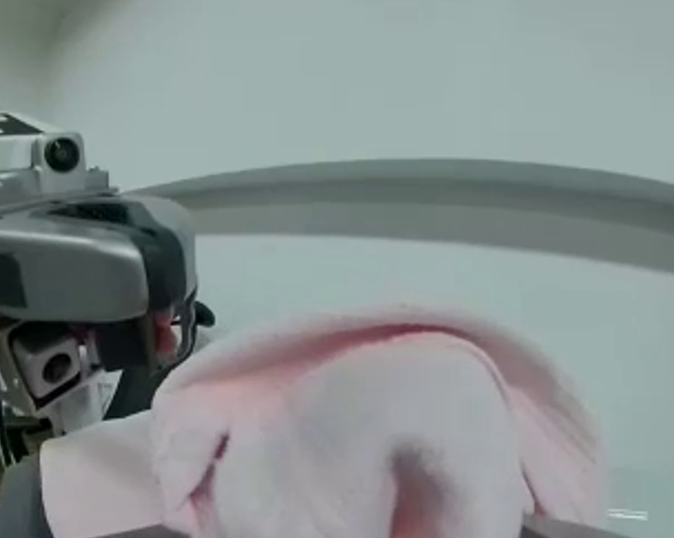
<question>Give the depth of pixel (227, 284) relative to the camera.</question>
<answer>111.4 centimetres or so.</answer>
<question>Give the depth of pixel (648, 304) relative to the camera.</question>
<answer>57.4 centimetres or so.</answer>
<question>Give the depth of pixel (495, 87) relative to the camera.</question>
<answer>64.1 centimetres or so.</answer>
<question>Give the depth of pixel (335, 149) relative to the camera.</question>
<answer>78.8 centimetres or so.</answer>
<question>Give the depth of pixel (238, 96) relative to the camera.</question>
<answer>95.3 centimetres or so.</answer>
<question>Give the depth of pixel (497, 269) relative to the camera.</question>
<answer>74.4 centimetres or so.</answer>
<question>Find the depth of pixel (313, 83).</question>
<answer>Pixel (313, 83) sits about 84.2 centimetres away.</answer>
